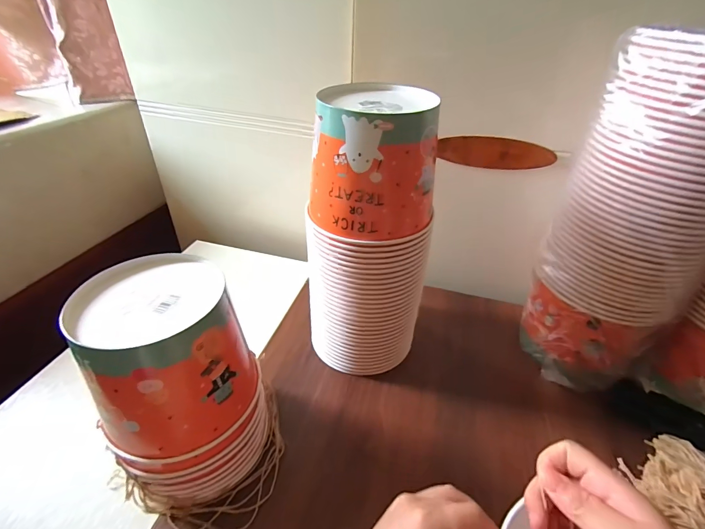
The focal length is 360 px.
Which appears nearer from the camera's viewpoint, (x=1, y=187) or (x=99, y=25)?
(x=1, y=187)

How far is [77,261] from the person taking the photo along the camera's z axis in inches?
32.60

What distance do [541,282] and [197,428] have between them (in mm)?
470

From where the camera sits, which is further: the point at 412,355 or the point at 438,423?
the point at 412,355

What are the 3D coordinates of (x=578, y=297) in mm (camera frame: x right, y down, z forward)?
(288, 42, 462)

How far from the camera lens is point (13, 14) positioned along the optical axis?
2.733 ft

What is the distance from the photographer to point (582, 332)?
19.35 inches

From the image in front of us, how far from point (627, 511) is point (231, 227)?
38.24 inches

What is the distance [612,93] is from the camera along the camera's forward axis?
385mm

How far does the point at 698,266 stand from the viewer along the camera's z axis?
0.41 metres

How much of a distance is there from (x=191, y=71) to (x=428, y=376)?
0.81 metres

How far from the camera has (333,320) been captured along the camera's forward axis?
50.0cm

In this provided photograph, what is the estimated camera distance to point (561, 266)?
18.56 inches

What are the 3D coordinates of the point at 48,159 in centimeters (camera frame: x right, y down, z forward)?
(-69.0, -23.9, 81.4)

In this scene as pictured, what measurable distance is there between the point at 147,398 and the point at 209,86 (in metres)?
0.77

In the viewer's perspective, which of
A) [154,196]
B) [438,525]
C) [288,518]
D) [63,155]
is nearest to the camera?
[438,525]

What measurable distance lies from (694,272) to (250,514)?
562 mm

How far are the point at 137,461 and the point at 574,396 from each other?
21.84 inches

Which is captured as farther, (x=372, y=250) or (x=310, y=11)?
(x=310, y=11)

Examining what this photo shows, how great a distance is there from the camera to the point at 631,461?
445 millimetres

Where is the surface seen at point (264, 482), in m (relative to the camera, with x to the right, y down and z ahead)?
(-0.099, 0.247, 0.408)

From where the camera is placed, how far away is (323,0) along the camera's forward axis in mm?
829

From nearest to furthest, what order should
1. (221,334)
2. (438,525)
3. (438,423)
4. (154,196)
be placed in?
(438,525), (221,334), (438,423), (154,196)
